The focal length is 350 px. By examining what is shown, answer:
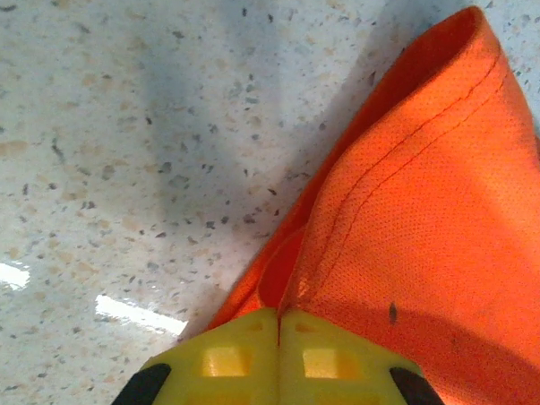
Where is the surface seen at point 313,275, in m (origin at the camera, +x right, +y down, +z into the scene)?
(0.014, 0.023, 0.108)

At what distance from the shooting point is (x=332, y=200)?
0.338 ft

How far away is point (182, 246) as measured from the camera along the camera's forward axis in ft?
0.352

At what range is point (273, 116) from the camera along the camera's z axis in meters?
0.101

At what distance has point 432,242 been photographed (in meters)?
0.131

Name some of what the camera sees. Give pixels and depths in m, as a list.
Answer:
- t-shirt (409,219): 0.122 m

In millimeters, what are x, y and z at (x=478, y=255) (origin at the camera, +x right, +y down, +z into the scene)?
(88, 22, 144)

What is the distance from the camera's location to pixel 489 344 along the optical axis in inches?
6.51

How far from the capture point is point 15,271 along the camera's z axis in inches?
3.74

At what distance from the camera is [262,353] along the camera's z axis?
0.068 metres

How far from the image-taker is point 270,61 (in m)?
0.095

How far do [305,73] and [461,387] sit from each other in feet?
0.497

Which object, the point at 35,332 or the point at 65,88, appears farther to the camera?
the point at 35,332

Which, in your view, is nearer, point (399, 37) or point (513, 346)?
point (399, 37)

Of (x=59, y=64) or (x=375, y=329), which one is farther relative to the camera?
(x=375, y=329)

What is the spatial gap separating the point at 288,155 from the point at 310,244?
2.8 cm

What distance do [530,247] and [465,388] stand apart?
0.070m

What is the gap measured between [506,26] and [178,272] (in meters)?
0.135
